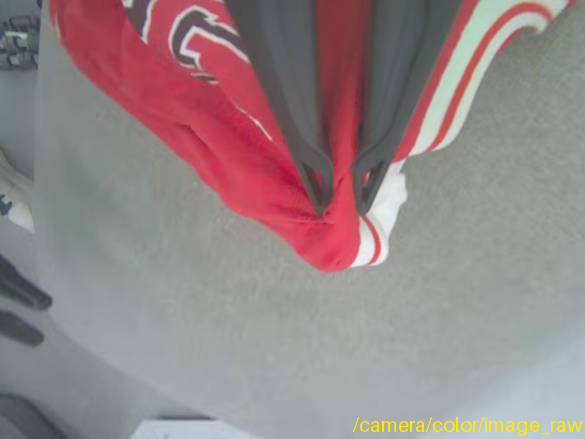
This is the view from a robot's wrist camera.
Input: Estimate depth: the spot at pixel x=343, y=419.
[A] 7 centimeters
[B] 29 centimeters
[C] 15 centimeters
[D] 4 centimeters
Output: B
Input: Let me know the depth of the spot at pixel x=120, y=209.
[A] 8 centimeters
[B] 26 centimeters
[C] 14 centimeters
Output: B
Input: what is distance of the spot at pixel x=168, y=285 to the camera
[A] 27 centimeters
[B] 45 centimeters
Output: A
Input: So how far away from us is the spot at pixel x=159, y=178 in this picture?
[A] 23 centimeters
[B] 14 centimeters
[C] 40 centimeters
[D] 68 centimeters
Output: A
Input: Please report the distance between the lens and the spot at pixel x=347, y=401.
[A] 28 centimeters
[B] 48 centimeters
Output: A
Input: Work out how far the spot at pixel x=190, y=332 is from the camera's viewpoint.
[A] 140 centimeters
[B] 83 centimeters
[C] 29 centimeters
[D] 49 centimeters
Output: C
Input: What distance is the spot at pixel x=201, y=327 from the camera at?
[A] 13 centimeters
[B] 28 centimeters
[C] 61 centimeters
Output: B
